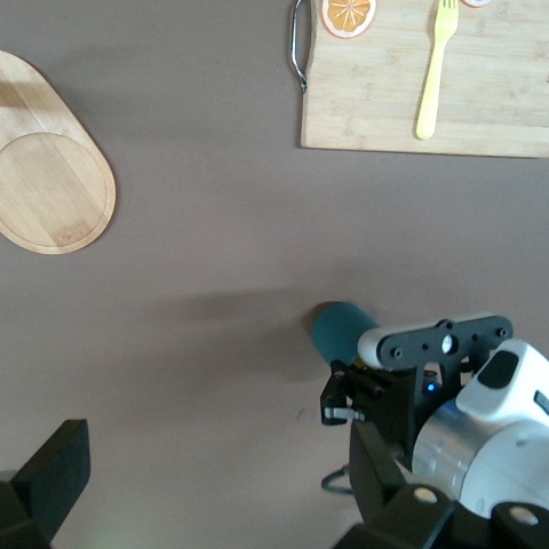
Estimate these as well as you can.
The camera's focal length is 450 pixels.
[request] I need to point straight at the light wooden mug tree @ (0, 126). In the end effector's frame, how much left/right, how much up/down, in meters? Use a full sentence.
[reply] In gripper coordinates, pointing the fingers straight at the light wooden mug tree @ (0, 126) calls for a shift of 0.240 m left and 0.192 m up.
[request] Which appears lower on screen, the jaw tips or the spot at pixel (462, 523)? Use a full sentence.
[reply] The spot at pixel (462, 523) is lower in the shot.
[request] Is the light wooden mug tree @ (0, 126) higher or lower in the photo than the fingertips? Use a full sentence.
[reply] In the photo, the light wooden mug tree @ (0, 126) appears higher than the fingertips.
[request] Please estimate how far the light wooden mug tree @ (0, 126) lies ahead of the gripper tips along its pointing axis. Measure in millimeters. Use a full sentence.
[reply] Along the gripper's pointing direction, the light wooden mug tree @ (0, 126) lies ahead of the fingertips by 299 mm.
